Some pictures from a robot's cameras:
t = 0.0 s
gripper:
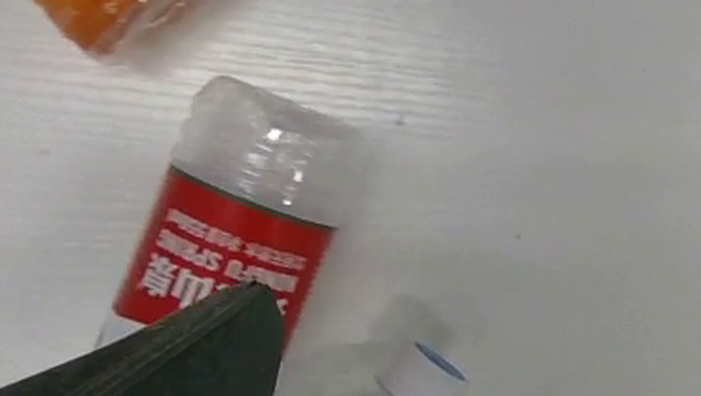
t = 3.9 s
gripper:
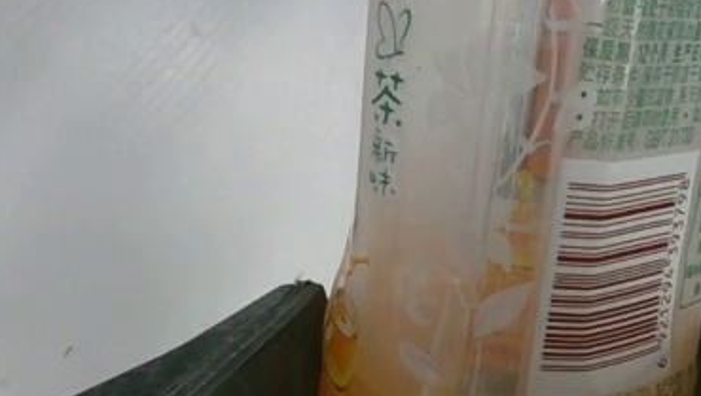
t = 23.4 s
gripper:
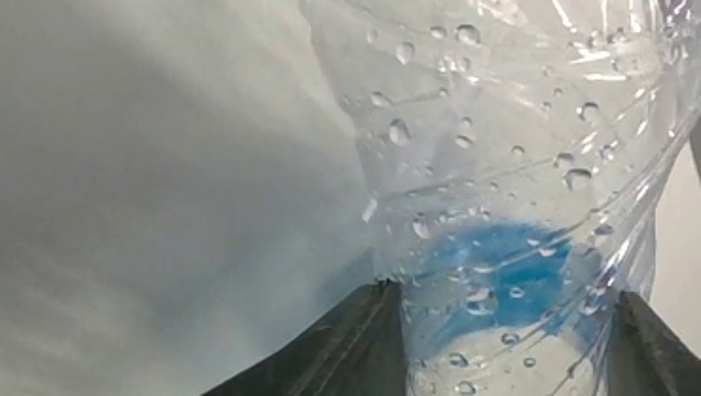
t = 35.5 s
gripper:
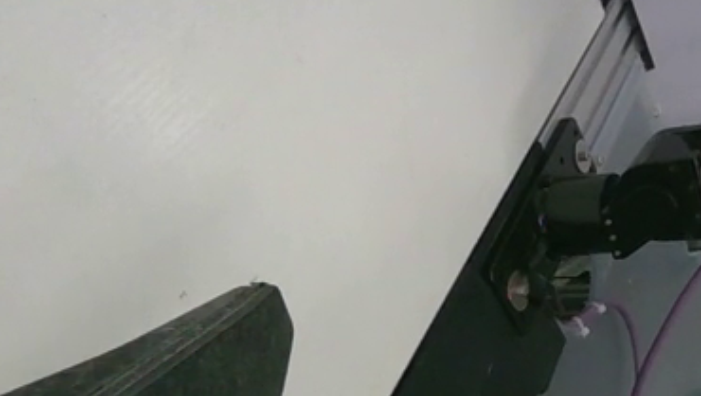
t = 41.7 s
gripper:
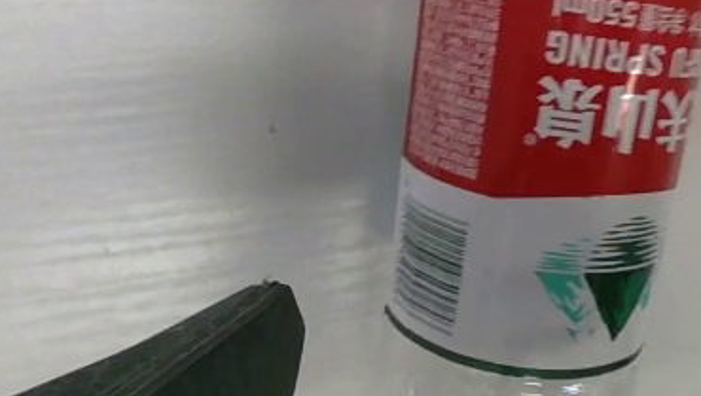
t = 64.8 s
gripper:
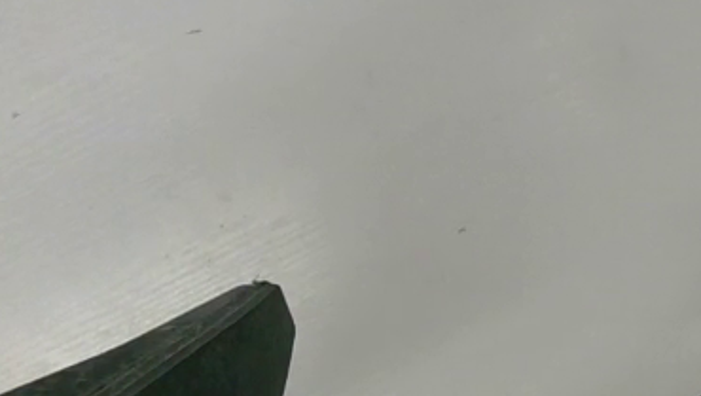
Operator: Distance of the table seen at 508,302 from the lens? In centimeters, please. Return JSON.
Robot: {"estimate_cm": 42.0}
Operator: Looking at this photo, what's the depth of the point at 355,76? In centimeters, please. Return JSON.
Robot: {"estimate_cm": 44.4}
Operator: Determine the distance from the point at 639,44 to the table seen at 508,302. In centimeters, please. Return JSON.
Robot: {"estimate_cm": 17.3}
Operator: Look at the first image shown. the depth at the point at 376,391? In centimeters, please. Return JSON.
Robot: {"estimate_cm": 35.2}
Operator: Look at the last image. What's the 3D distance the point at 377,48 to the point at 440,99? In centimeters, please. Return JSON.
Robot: {"estimate_cm": 4.3}
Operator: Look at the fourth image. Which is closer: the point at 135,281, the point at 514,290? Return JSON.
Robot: {"estimate": "point at 135,281"}
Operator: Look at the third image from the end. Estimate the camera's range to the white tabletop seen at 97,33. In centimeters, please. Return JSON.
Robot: {"estimate_cm": 37.4}
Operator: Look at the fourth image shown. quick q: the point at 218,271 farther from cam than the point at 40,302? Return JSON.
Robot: {"estimate": true}
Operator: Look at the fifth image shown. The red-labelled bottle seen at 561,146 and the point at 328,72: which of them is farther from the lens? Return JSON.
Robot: {"estimate": "point at 328,72"}
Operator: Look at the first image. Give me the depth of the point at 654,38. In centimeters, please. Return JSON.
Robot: {"estimate_cm": 34.2}
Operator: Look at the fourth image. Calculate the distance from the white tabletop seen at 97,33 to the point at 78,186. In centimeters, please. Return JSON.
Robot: {"estimate_cm": 6.6}
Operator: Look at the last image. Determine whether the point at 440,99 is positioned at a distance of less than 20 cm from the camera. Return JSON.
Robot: {"estimate": false}
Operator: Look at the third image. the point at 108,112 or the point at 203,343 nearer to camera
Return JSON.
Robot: {"estimate": "point at 108,112"}
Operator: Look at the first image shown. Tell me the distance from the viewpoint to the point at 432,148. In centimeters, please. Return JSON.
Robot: {"estimate_cm": 34.5}
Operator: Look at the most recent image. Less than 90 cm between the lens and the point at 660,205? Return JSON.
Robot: {"estimate": true}
